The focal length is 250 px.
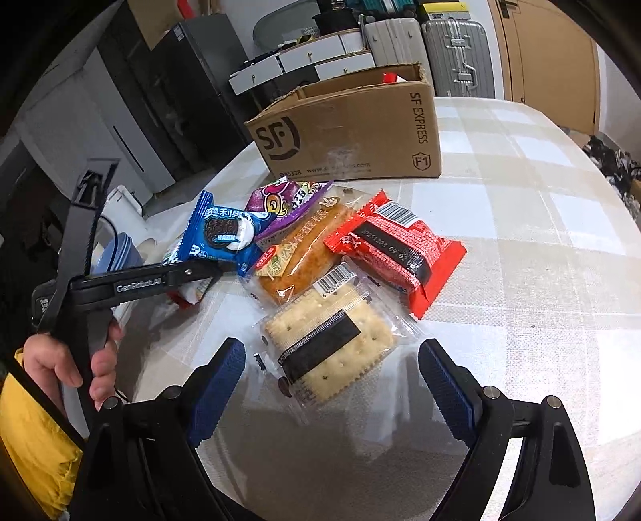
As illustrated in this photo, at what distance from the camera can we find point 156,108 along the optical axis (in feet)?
5.11

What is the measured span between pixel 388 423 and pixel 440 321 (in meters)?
0.07

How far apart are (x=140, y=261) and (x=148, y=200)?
133.82 inches

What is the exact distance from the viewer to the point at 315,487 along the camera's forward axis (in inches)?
3.92

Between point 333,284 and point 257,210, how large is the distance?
4.42 inches

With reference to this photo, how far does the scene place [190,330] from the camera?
0.20 m

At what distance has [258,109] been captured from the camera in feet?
5.04

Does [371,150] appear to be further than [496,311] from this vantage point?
Yes

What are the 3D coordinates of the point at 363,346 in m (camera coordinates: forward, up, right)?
(0.136, -0.040, 0.018)

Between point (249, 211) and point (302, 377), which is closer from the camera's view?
point (302, 377)

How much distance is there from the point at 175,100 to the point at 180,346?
2.45 m

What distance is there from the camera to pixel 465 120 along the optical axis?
12.02 inches

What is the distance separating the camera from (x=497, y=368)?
0.357 ft

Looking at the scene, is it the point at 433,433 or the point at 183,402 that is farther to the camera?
the point at 433,433

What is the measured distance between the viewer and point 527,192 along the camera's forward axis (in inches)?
6.93

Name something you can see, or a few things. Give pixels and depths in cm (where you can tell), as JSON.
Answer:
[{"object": "clear wrapper", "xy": [305, 249]}, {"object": "red wafer pack", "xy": [397, 245], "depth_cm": 14.6}]

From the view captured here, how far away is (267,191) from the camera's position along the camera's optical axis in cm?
21.8

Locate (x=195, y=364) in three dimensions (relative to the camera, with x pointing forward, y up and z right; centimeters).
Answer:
(17.8, -7.5, -11.7)
